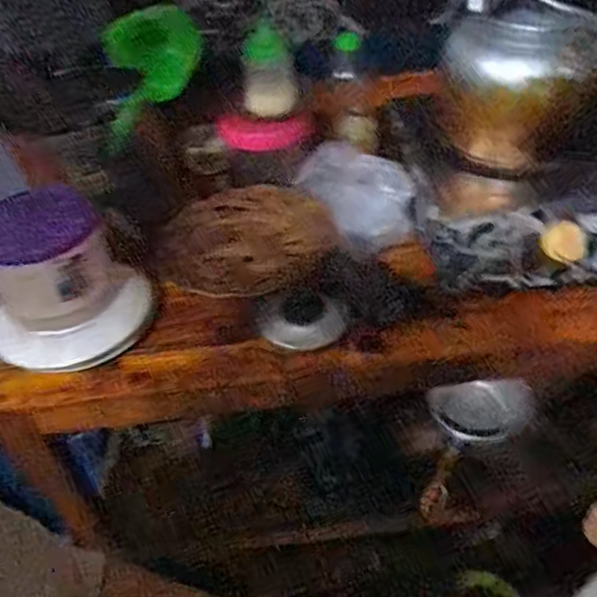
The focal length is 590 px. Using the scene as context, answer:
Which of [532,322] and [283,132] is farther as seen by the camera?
[283,132]

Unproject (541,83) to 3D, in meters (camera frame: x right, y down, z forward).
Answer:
(0.298, -0.264, 0.728)

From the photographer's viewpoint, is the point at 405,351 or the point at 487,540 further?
the point at 487,540

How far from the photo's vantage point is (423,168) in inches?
33.98

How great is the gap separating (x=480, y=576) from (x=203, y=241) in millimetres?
770

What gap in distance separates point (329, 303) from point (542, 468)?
53.6 centimetres

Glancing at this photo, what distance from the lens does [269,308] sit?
800 millimetres

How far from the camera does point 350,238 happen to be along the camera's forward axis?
887 millimetres

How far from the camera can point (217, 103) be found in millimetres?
965

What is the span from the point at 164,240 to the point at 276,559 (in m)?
0.62

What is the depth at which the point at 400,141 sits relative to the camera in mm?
882

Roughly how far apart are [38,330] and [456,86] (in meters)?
0.63

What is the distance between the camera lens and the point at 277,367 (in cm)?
74.6

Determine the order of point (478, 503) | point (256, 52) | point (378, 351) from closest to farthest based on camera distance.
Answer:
point (378, 351) → point (256, 52) → point (478, 503)

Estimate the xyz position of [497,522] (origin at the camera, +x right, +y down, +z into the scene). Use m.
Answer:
(0.355, 0.400, 1.058)

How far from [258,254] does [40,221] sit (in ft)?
1.01

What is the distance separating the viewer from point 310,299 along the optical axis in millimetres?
818

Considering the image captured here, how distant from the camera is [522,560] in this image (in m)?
1.05

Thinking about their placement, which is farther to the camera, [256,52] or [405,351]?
[256,52]

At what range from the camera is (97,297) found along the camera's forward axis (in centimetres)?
71.0

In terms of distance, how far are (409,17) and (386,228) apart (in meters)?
0.46

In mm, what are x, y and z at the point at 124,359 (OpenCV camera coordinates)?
(-220, 77, 752)

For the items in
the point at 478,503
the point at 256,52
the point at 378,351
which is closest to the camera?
the point at 378,351
